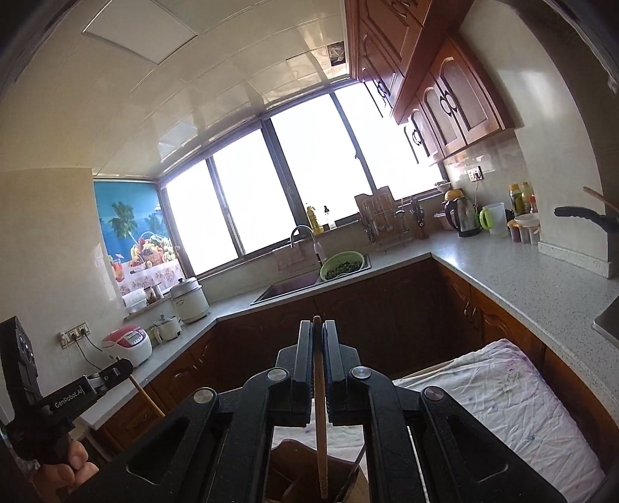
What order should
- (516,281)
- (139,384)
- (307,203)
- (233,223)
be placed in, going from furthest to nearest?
(233,223) → (307,203) → (139,384) → (516,281)

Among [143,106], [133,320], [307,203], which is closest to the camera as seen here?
[143,106]

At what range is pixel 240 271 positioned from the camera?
2053mm

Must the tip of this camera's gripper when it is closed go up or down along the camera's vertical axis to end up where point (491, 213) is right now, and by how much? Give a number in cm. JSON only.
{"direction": "up", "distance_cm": 29.2}

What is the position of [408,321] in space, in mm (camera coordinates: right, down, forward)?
(549, 327, 1290)

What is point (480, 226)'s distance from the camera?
1.139 m

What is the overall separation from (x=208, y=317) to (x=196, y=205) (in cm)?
123.8

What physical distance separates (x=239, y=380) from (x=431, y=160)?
1.990 meters

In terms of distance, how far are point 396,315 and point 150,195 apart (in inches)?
99.12

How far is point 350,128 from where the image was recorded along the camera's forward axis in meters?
1.792

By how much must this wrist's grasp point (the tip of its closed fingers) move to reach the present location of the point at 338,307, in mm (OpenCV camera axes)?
(135, 200, 1219)

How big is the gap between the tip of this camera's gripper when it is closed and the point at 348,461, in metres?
0.203

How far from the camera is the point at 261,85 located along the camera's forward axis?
4.648ft

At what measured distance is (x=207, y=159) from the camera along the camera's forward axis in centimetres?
203.5

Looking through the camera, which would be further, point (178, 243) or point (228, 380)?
point (178, 243)

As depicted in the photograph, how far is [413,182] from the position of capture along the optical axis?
1.791 meters

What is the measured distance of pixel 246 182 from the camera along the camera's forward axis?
206.8 centimetres

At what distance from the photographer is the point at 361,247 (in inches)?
69.43

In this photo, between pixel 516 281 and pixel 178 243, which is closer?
pixel 516 281

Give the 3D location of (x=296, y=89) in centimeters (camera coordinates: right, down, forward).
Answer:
(-15.6, -152.8, 164.8)

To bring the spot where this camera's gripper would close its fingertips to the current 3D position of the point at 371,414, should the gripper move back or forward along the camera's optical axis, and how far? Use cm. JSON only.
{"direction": "back", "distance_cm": 7.0}

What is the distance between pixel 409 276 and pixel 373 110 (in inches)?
59.38

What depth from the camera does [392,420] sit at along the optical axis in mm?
54

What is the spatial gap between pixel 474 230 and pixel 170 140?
240.3cm

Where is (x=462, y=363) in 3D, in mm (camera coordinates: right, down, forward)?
(330, 220, 426)

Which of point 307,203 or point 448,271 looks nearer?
point 448,271

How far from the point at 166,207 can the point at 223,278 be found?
1070 millimetres
